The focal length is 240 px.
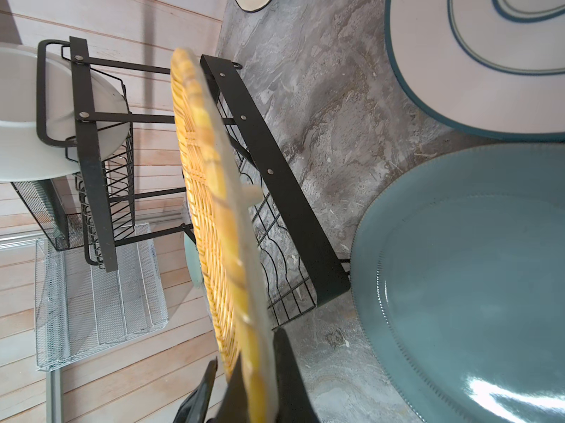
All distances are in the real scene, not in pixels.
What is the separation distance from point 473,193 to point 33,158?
35.6 centimetres

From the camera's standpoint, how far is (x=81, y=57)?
0.260 metres

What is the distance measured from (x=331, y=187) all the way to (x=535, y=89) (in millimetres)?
172

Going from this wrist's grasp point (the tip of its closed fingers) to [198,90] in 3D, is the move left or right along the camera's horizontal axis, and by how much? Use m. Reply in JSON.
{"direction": "left", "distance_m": 0.019}

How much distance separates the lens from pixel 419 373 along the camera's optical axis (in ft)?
0.740

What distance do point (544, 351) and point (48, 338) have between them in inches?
35.19

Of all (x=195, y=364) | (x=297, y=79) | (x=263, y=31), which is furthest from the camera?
(x=195, y=364)

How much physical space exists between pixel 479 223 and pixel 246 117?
278 millimetres

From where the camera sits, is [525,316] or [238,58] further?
[238,58]

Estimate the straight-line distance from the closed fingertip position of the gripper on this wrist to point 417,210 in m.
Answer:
0.169

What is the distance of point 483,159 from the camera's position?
16.0cm

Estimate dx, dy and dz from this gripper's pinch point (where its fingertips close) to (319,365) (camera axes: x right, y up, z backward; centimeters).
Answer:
(6.1, -16.4, -26.4)

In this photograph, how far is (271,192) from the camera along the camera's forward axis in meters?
0.272

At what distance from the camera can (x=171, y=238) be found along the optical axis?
0.937m

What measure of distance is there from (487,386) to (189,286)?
34.38 inches

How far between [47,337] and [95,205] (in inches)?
23.29

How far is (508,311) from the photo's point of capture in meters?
0.174

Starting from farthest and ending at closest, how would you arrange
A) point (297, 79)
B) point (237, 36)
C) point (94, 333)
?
point (94, 333), point (237, 36), point (297, 79)

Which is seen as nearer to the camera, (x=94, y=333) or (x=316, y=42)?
(x=316, y=42)

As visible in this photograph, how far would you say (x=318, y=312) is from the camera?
1.128 feet

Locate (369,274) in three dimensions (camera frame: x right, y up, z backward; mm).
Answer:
(86, -59, -247)

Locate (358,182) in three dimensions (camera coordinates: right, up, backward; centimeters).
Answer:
(8.0, 3.0, -26.1)

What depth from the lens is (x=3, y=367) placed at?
0.571 metres

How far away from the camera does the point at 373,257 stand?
0.793 ft

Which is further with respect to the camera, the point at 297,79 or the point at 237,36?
the point at 237,36

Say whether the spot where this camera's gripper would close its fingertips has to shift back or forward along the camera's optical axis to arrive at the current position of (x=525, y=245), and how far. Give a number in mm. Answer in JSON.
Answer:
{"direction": "forward", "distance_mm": 66}

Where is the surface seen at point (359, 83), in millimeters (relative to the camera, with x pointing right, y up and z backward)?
(76, 122, -245)
